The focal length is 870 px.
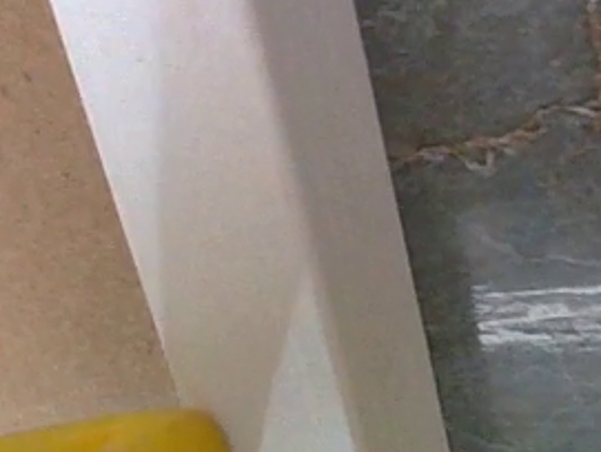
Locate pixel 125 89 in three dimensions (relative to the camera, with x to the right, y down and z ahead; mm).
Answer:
(-16, -12, 79)

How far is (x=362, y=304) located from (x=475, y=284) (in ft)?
0.064

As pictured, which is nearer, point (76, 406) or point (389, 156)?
point (389, 156)

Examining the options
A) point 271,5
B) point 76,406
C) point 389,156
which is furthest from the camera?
point 76,406

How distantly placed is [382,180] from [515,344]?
0.091 feet

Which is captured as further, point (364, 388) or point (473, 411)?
point (473, 411)

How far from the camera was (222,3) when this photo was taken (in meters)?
0.072

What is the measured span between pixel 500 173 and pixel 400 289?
0.056ft

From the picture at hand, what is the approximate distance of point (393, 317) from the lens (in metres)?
0.097

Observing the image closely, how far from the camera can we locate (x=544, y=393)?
107 mm

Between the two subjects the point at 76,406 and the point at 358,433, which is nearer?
the point at 358,433

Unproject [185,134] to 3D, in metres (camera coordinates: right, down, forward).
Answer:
(-0.010, -0.008, 0.079)

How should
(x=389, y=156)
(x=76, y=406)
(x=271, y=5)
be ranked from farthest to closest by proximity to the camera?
1. (x=76, y=406)
2. (x=389, y=156)
3. (x=271, y=5)

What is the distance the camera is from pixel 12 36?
4.11 inches

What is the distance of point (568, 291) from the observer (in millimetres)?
100

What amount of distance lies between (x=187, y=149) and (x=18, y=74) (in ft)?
0.123

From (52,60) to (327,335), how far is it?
48 millimetres

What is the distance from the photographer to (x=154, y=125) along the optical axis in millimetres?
80

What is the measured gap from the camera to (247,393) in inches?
3.57

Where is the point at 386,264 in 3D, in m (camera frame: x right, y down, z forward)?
(0.010, 0.004, 0.095)

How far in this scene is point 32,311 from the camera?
0.126 meters

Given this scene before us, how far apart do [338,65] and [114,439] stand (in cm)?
4.0

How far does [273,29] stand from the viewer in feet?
0.245
